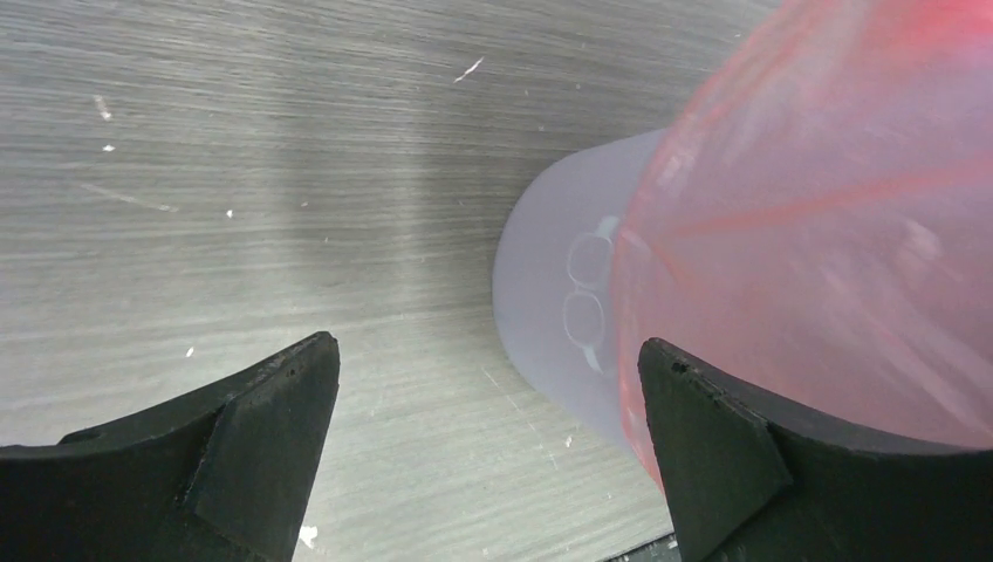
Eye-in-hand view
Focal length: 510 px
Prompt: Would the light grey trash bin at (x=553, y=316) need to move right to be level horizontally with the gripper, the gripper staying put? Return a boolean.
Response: false

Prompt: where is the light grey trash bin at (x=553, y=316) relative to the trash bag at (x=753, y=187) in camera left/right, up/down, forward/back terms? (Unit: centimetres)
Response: left 4.4 centimetres, down 4.4 centimetres, forward 12.2 centimetres

